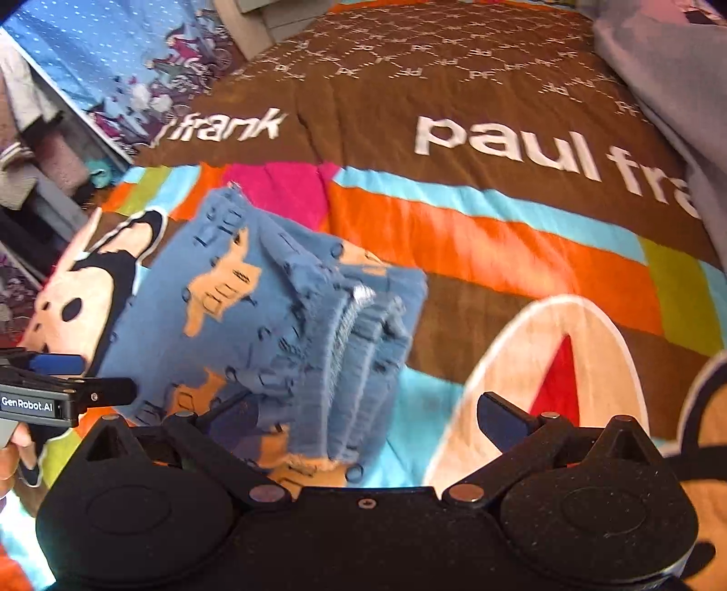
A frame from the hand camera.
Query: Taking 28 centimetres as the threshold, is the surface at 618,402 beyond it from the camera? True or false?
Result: false
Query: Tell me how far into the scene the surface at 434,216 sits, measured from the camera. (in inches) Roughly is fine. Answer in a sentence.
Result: In camera coordinates, the surface at 434,216 has a depth of 10 inches.
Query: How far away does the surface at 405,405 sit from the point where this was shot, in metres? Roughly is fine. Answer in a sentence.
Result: In this image, the depth of the surface at 405,405 is roughly 0.19 metres.
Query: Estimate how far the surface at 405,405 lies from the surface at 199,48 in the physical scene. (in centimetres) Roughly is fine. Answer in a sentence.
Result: The distance from the surface at 199,48 to the surface at 405,405 is 115 centimetres.
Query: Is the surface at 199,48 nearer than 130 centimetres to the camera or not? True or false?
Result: true
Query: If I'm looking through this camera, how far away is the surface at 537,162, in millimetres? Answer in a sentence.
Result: The surface at 537,162 lies at roughly 252 millimetres from the camera.
